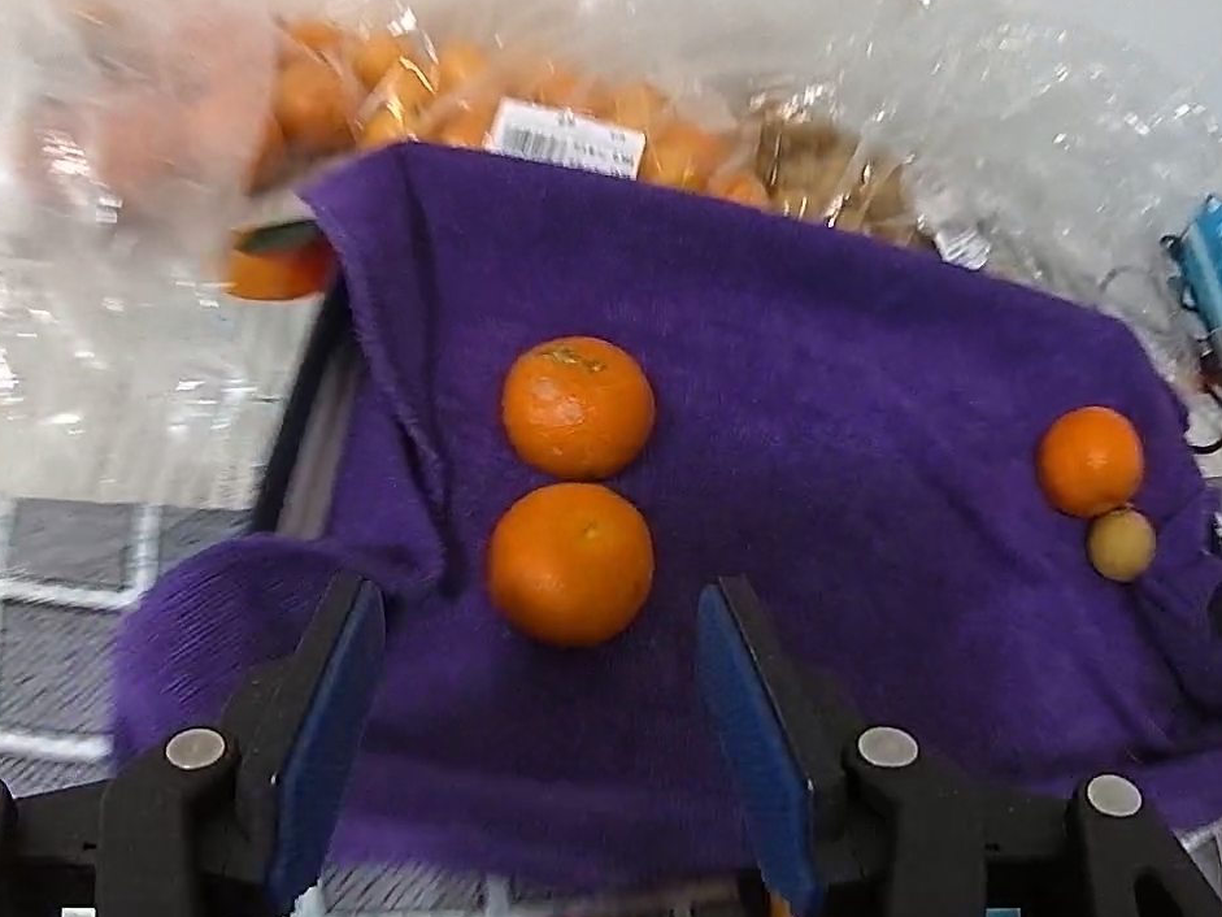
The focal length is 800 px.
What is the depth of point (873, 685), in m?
0.198
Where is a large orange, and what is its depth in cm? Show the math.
Location: (570, 553)
Endpoints: (487, 565), (652, 565)
Apparent size = 652 - 487 = 165 px
Actual size: about 3.9 cm
Depth = focal length * actual size / apparent size = 800 * 3.9 / 165 = 18.9 cm
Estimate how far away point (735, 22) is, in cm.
31.2
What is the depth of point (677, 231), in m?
0.271
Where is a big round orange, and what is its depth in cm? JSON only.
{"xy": [1090, 453], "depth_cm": 23.2}
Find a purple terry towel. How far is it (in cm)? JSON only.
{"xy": [860, 400], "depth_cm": 26.5}
